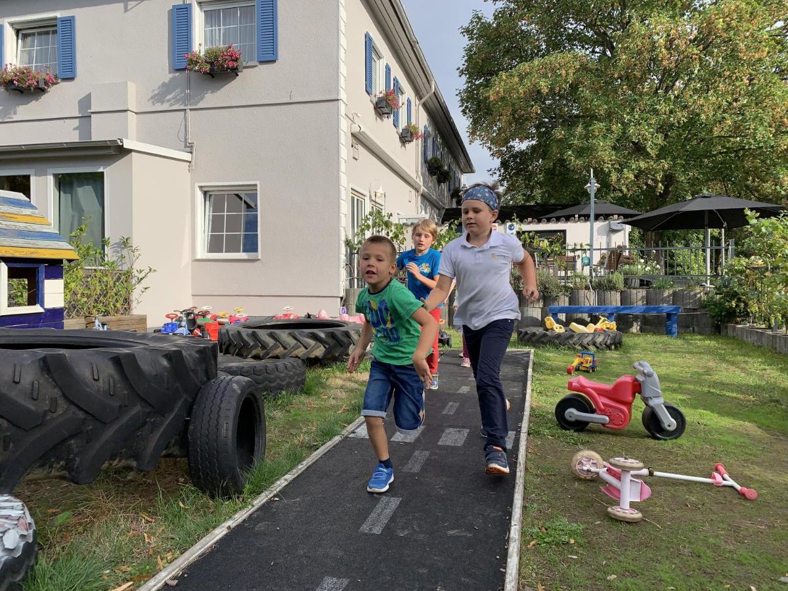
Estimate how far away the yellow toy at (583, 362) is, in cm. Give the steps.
Endpoints: (567, 366), (597, 366)
Actual size ≈ 33.4 cm
Size in pixels = 597 − 567 = 30 px
Focal length ≈ 560 px
Distance = focal length × actual size ÷ size in pixels = 560 × 33.4 ÷ 30 = 623.5 cm
